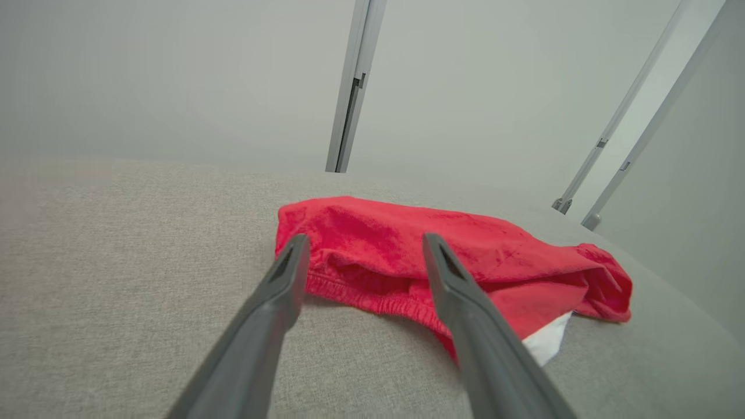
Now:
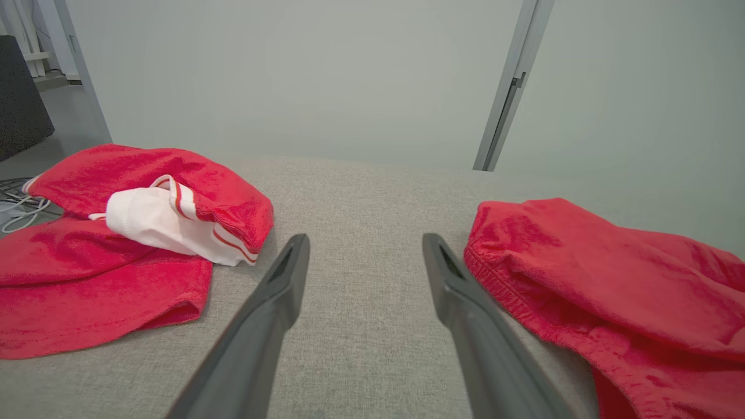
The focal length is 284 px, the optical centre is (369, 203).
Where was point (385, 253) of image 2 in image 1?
[138, 286]
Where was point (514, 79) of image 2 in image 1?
[356, 80]
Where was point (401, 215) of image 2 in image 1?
[183, 231]
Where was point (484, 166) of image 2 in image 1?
[335, 166]
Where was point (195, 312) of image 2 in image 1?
out of view
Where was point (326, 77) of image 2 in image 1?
[129, 57]
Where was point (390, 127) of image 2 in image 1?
[224, 122]
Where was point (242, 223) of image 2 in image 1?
out of view
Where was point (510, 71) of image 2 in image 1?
[350, 72]
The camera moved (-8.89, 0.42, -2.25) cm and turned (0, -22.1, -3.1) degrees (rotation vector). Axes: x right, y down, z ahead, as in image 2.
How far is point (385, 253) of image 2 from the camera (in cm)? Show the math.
Match in image 1: (138, 286)
Lens distortion: small
Without the rotation = (138, 286) rotated by (0, 22.1, 3.1) degrees = (279, 263)
Disparity in x = 279 − 385 = -106 px
Pixels from centre = 279 − 369 = -90 px
Depth = (focal length × move right − pixels from centre × move ahead) ÷ disparity = (284 × (-8.89) − (-90) × (-2.25)) ÷ (-106) = (-2524.76 − 202.5) ÷ (-106) = -2727.26 ÷ (-106) = 25.7 cm
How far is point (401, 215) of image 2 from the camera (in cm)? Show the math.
Match in image 1: (183, 231)
Lens distortion: small
Without the rotation = (183, 231) rotated by (0, 22.1, 3.1) degrees = (312, 221)
Disparity in x = 312 − 401 = -89 px
Pixels from centre = 312 − 369 = -57 px
Depth = (focal length × move right − pixels from centre × move ahead) ÷ disparity = (284 × (-8.89) − (-57) × (-2.25)) ÷ (-89) = (-2524.76 − 128.25) ÷ (-89) = -2653.01 ÷ (-89) = 29.8 cm
